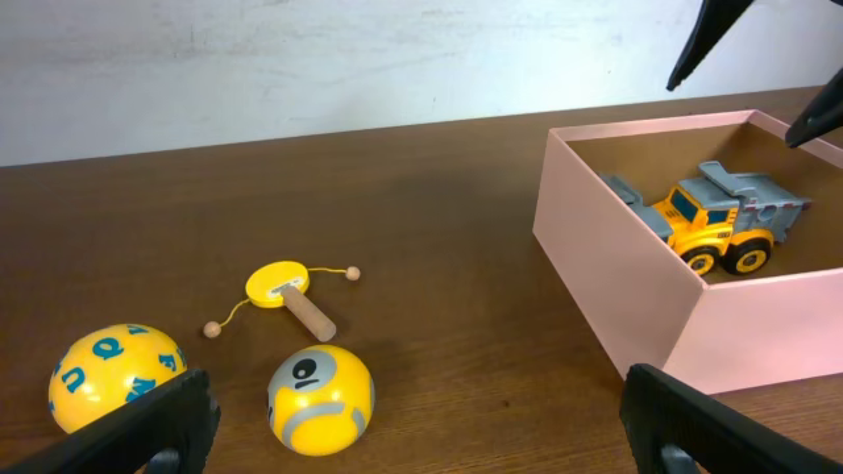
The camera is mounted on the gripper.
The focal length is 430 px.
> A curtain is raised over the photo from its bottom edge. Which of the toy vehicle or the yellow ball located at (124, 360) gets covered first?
the yellow ball
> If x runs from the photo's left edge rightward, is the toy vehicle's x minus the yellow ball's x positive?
yes
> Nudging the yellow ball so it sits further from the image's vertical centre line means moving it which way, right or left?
left
